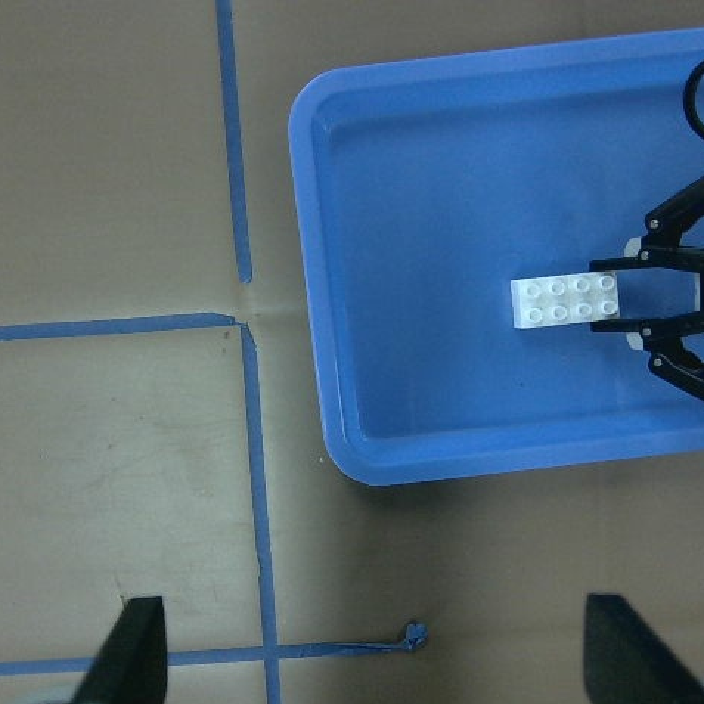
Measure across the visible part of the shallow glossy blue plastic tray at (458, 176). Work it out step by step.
Physical size ≈ 26.4 cm
Edge pixels: (536, 47), (584, 461)
Size in the image = sqrt((584 - 536)^2 + (461 - 47)^2) = 417 px
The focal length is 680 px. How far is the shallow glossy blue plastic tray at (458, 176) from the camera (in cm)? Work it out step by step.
Distance = focal length * physical size / size in the image = 680 * 26.4 / 417 = 43.1 cm
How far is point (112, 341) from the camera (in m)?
0.472
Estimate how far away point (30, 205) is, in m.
0.465
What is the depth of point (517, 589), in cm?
48.4
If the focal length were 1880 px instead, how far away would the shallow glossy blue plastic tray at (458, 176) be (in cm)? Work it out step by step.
Distance = focal length * physical size / size in the image = 1880 * 26.4 / 417 = 119.0 cm
